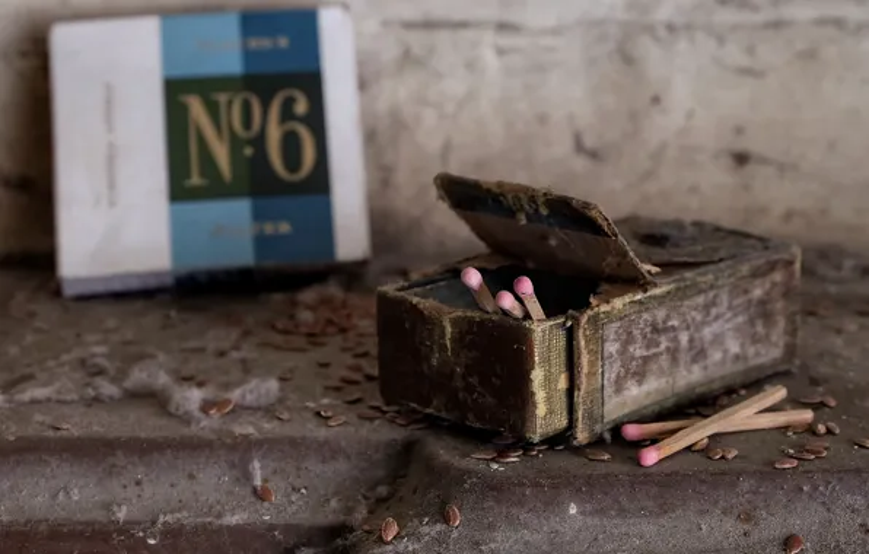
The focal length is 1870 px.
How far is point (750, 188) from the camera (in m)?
0.334
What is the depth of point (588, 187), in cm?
33.5
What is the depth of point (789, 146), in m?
0.331
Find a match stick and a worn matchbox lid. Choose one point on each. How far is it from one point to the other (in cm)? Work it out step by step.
Match stick: pixel (731, 429), depth ≈ 25.8 cm
Worn matchbox lid: pixel (543, 229), depth ≈ 26.1 cm
Offset across the image ≈ 3.8 cm
Depth offset = 26.1 - 25.8 = 0.3 cm
Straight-line distance = √(offset across the image² + depth offset²) = √(3.8² + 0.3²) = 3.8 cm
